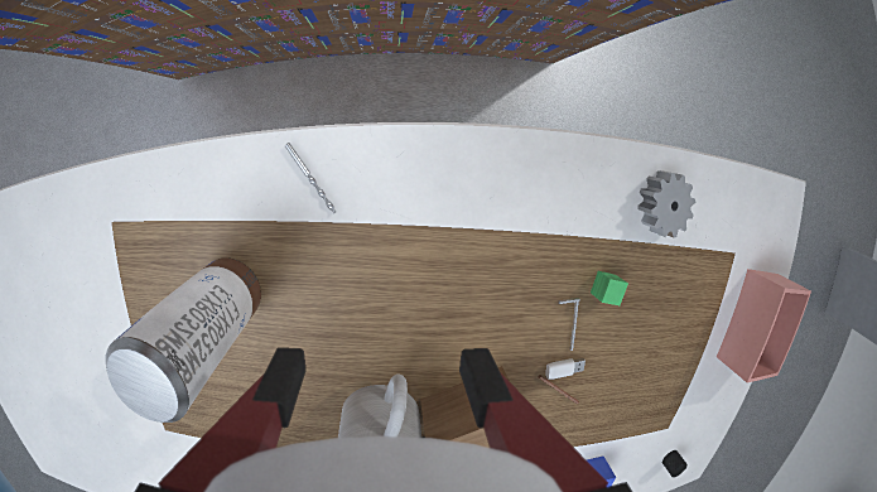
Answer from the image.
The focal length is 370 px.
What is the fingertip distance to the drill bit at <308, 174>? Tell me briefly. Something like 16.4 cm.
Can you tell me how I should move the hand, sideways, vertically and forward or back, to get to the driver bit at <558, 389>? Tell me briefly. Move the gripper 16.2 cm right, 13.5 cm down and 14.7 cm forward.
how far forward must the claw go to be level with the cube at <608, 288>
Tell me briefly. Still 12.8 cm.
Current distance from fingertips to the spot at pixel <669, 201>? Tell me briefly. It measures 26.7 cm.
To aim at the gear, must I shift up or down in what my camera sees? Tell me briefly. I'd say up.
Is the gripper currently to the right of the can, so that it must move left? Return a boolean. true
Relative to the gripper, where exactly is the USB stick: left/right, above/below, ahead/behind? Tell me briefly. The move is 15.9 cm right, 10.7 cm down and 14.1 cm forward.
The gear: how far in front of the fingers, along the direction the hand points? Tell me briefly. That'd be 12.8 cm.
